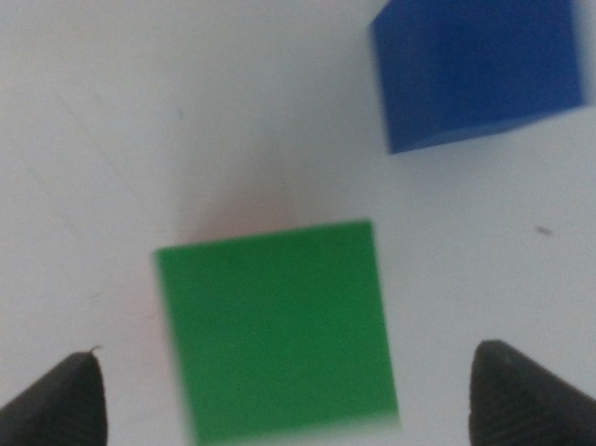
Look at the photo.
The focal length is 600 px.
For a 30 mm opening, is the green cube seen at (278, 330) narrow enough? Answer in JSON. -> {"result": false}
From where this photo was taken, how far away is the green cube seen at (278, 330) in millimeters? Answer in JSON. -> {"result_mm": 143}
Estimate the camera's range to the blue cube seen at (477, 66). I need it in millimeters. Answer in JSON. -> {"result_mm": 185}
